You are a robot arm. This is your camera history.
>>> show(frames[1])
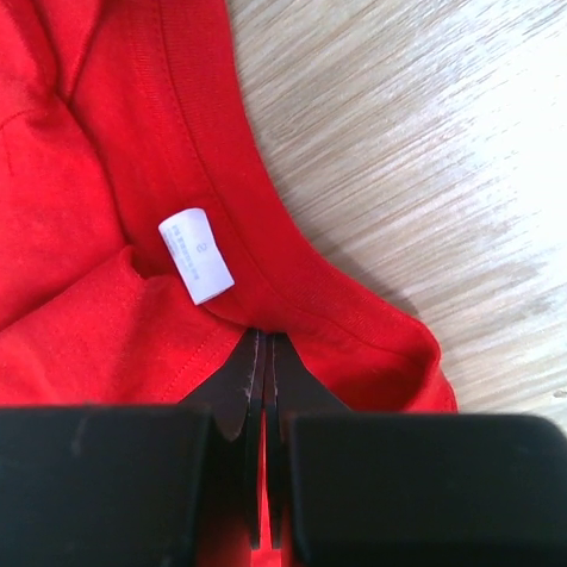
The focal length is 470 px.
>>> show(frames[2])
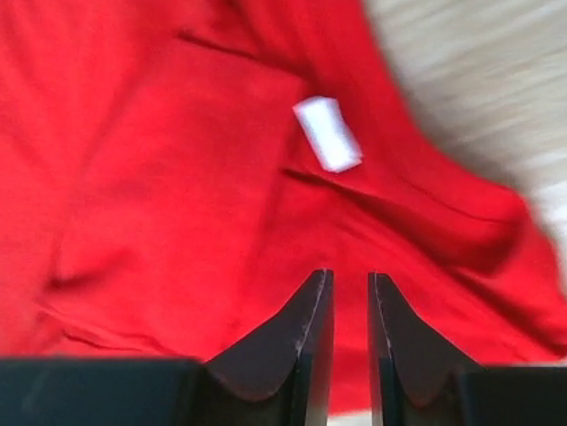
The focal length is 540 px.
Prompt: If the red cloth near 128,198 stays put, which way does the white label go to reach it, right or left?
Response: Left.

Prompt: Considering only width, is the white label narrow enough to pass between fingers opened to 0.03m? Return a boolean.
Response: True

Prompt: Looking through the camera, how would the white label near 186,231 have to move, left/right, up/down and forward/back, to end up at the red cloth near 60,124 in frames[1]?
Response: Left by 0.04m; up by 0.03m; back by 0.00m.

